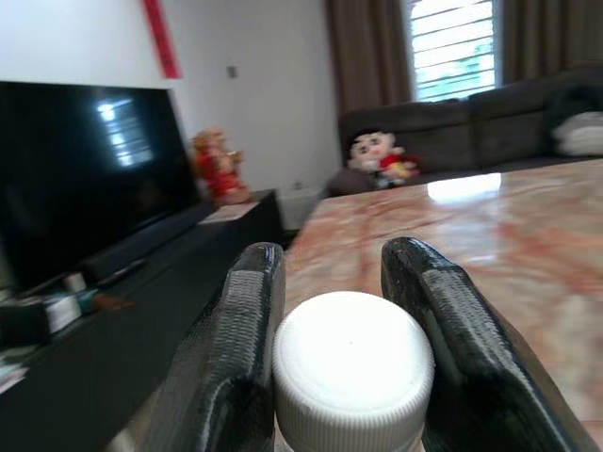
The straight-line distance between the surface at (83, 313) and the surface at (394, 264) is 42.6 in.
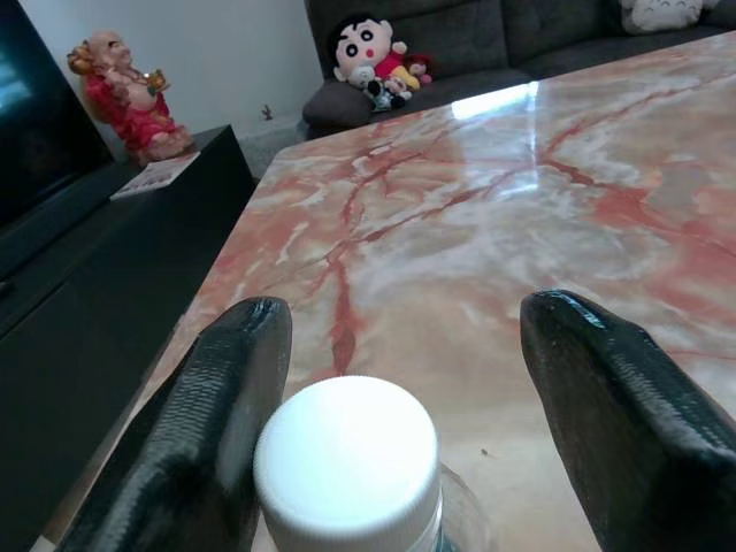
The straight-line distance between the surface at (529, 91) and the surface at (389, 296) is 17.7 in.
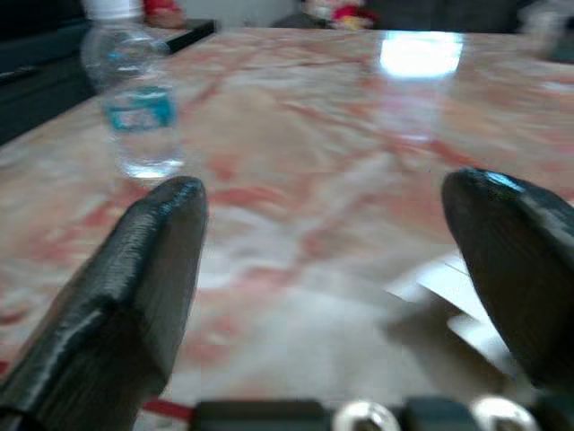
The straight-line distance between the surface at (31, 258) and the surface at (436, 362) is 9.4 in.
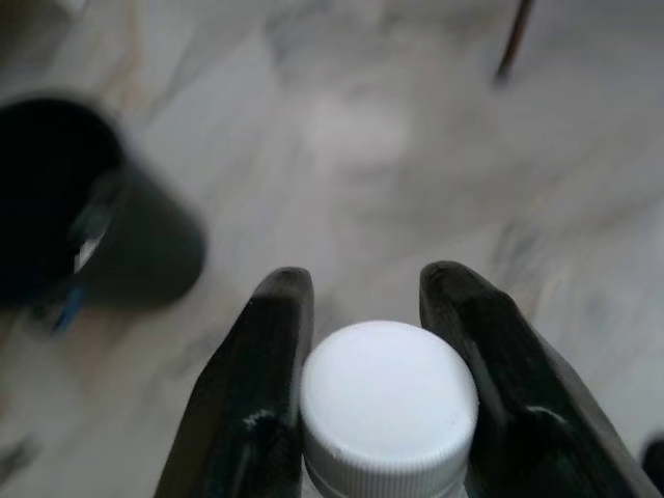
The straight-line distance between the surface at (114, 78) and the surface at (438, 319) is 42.8 in.
